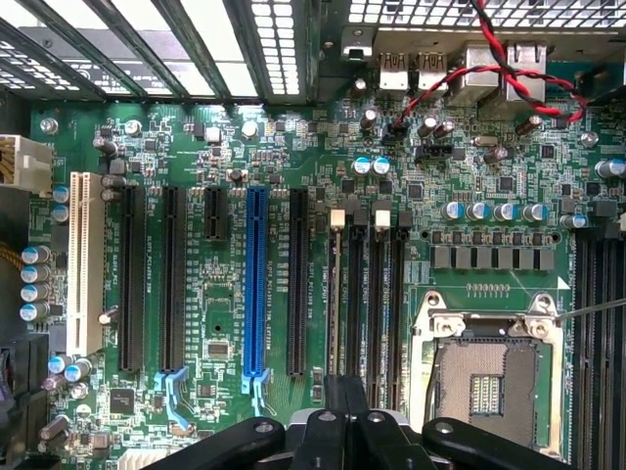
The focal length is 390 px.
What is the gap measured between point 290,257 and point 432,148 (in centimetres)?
8.6

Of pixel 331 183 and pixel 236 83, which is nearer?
pixel 236 83

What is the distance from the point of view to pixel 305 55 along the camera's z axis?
0.142 m

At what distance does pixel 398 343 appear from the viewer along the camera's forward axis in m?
0.189

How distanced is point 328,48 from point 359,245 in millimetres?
92

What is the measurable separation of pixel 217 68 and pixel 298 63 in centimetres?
3.5

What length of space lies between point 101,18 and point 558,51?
18.4 centimetres

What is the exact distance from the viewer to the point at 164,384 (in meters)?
0.181

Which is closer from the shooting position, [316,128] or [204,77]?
[204,77]

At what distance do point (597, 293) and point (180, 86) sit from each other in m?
0.227

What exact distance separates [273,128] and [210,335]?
109mm

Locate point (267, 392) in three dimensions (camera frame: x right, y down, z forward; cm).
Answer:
(-2.2, 7.7, 19.3)

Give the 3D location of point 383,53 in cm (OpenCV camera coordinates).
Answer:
(3.3, -8.5, 17.6)

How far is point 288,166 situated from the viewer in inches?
7.62

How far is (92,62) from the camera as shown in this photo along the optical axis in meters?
0.151

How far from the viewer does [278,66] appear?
0.495 ft

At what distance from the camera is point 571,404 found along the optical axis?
7.64 inches

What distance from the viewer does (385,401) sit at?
0.631 feet

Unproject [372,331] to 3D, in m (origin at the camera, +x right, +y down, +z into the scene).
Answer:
(0.030, 0.045, 0.191)

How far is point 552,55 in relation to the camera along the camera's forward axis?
0.570 ft

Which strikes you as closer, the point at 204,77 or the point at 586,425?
the point at 204,77
